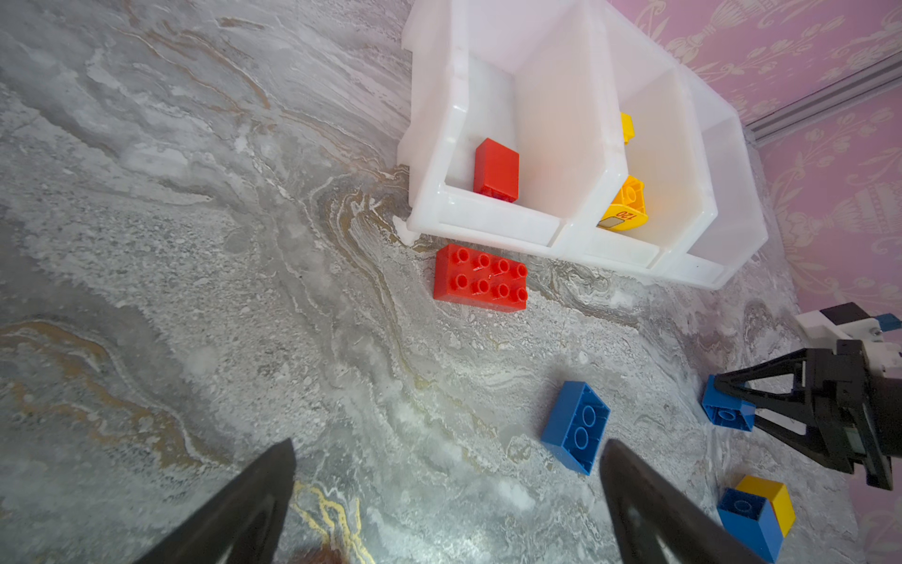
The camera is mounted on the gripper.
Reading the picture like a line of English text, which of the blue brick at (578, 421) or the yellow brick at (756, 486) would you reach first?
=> The blue brick.
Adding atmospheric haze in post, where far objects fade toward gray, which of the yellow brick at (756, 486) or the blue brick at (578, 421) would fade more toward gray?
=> The yellow brick.
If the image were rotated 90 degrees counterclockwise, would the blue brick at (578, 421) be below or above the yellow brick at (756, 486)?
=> Below.
